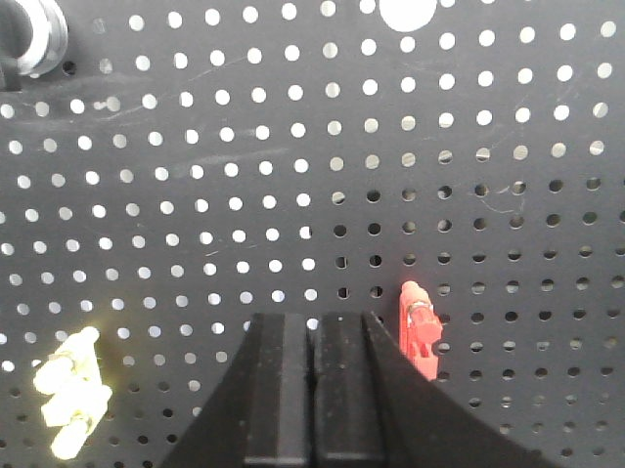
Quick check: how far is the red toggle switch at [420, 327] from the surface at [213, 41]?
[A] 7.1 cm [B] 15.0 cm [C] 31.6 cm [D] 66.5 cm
B
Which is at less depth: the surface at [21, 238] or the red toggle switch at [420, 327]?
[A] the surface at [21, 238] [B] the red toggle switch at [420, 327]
B
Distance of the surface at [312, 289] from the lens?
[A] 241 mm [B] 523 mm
A
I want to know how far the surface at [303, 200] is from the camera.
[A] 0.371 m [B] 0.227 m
B
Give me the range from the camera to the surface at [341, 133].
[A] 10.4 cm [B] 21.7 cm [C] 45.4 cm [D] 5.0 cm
B
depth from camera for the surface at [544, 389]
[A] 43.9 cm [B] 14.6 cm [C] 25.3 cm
C
